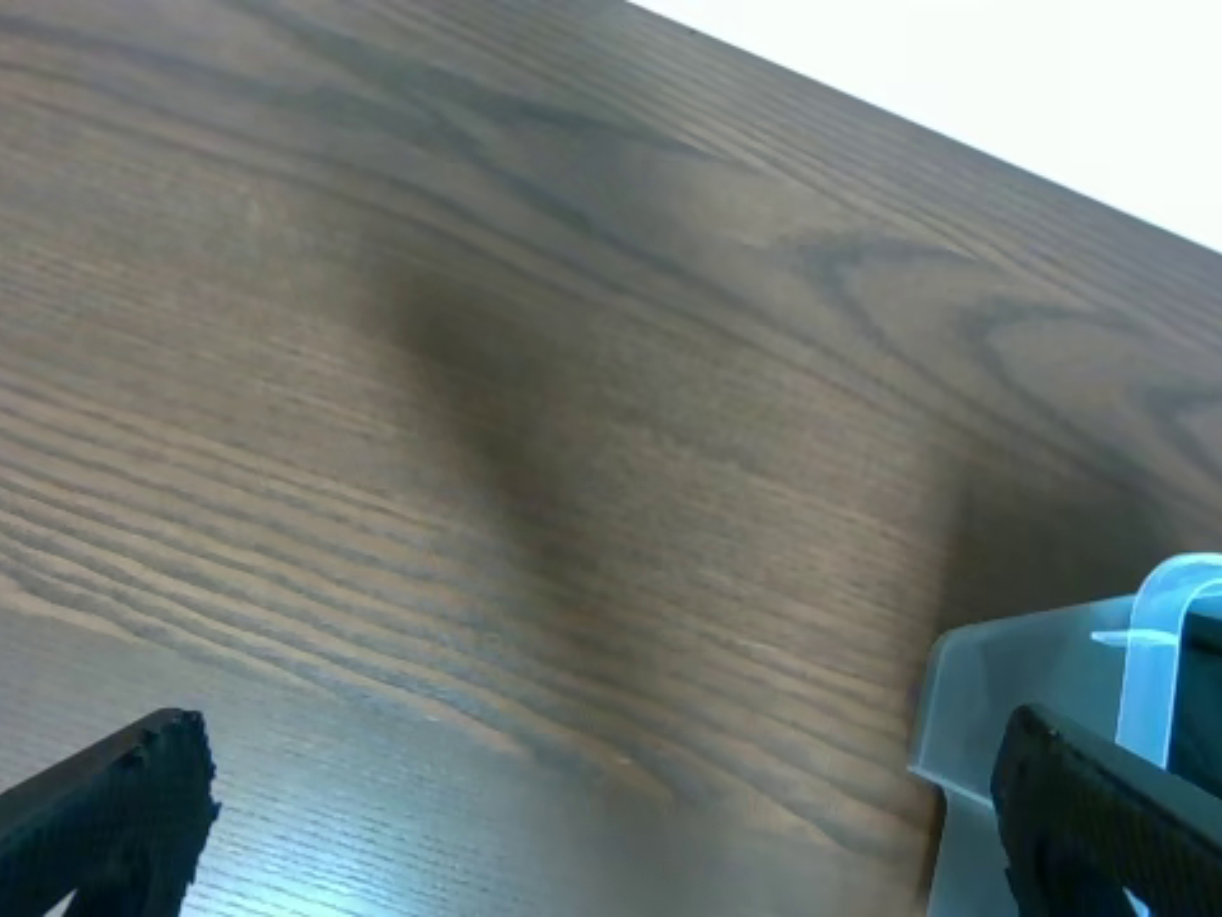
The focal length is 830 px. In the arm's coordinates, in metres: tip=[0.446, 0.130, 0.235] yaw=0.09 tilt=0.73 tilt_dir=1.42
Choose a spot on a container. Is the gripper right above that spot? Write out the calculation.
Container: at (1080, 661)
Where the gripper would land: (451, 690)
Offset right in the picture: about 0.195 m
Offset up in the picture: about 0.013 m
Picture right, in the arm's axes = (cos(yaw), sin(yaw)) = (cos(0.09), sin(0.09)) = (0.996, 0.090)
Picture up, in the arm's axes = (-sin(yaw), cos(yaw)) = (-0.090, 0.996)
Move = offset right * picture right + offset up * picture up = 0.195 * (0.996, 0.090) + 0.013 * (-0.090, 0.996) = (0.193, 0.030) m
Goal = tip + move = (0.446, 0.130) + (0.193, 0.030) = (0.639, 0.160) m
Length of the move = sqrt(0.193^2 + 0.030^2) = 0.195 m
Lined up (within 0.02 m)? 0.195 >= 0.02, so no
